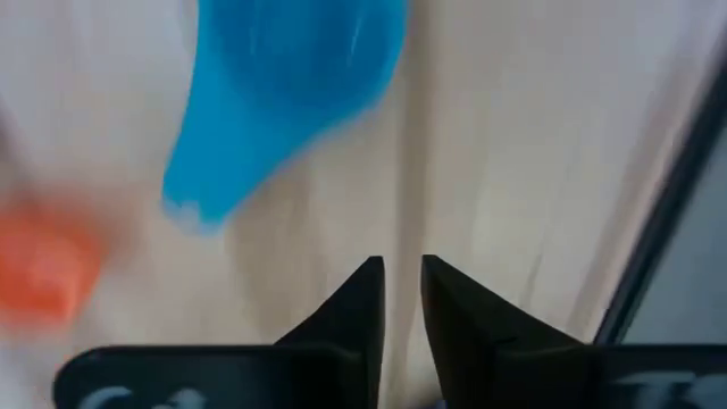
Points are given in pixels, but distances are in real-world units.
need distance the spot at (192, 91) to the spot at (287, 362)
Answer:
15.8 cm or so.
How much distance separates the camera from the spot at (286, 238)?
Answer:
Approximately 20.0 cm.
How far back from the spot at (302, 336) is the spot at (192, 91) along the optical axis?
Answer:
by 10.0 cm
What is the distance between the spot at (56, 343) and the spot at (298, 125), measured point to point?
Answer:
20.7 cm
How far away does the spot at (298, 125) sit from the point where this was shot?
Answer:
17.1 cm.
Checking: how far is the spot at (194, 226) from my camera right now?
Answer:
I'd estimate 19.2 cm.
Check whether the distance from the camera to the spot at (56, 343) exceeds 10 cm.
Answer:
Yes.
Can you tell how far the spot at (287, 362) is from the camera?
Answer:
The camera is 3.5 cm from the spot at (287, 362).
